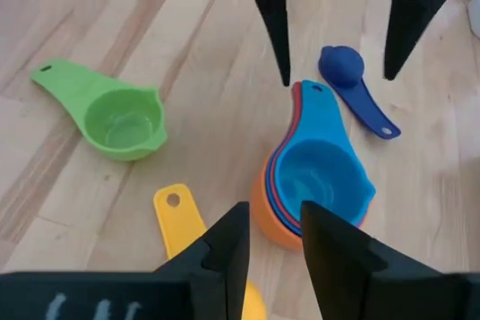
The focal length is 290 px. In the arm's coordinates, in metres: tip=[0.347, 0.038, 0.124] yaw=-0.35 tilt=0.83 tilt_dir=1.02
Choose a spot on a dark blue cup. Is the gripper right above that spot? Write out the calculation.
Dark blue cup: pixel (343, 65)
Going straight down, the gripper lands at: (223, 259)
Offset right in the image ≈ 0.122 m
Offset up in the image ≈ 0.201 m
Image right, in the arm's axes = (cos(yaw), sin(yaw)) = (cos(-0.35), sin(-0.35)) = (0.939, -0.343)
Image up, in the arm's axes = (-sin(yaw), cos(yaw)) = (0.343, 0.939)
Move = offset right * image right + offset up * image up = 0.122 * (0.939, -0.343) + 0.201 * (0.343, 0.939) = (0.184, 0.147) m
Target = tip + move = (0.347, 0.038) + (0.184, 0.147) = (0.531, 0.185) m
Distance to move = sqrt(0.184^2 + 0.147^2) = 0.236 m
Lined up (within 0.02 m)? 0.236 >= 0.02, so no
